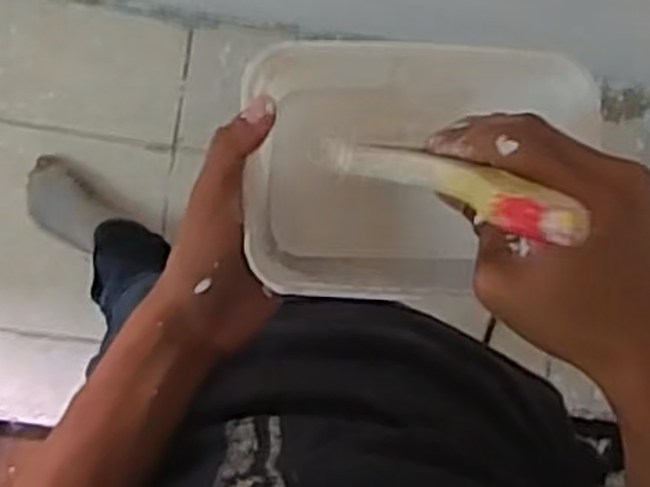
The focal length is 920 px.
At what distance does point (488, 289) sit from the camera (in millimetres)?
377

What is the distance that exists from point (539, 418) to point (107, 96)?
3.142 feet

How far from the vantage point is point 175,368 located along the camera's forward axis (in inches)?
17.60

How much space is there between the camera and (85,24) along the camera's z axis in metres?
1.30

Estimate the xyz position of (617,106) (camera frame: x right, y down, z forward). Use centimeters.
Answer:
(43.1, -20.3, 134.7)

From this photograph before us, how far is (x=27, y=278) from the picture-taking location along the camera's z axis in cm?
137.0

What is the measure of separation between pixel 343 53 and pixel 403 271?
123 mm

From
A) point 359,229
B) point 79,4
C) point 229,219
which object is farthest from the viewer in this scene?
point 79,4

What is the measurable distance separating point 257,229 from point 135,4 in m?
0.96

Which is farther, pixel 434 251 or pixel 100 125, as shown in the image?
pixel 100 125

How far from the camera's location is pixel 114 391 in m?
0.44

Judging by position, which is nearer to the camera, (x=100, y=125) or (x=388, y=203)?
(x=388, y=203)

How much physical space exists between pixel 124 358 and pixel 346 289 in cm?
11.1

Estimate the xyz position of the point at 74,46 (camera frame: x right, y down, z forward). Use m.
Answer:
(-0.358, -0.282, 1.307)

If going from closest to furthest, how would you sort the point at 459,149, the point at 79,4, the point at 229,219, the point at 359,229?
1. the point at 459,149
2. the point at 229,219
3. the point at 359,229
4. the point at 79,4

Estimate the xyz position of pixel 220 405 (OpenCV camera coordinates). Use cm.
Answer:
(-5.8, 9.0, 51.1)

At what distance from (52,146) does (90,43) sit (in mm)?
162

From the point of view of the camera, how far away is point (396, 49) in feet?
1.50

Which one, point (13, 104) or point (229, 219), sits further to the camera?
point (13, 104)

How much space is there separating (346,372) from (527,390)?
109 millimetres

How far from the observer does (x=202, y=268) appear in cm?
43.2

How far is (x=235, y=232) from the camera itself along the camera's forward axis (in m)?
0.43

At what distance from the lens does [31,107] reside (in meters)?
1.32
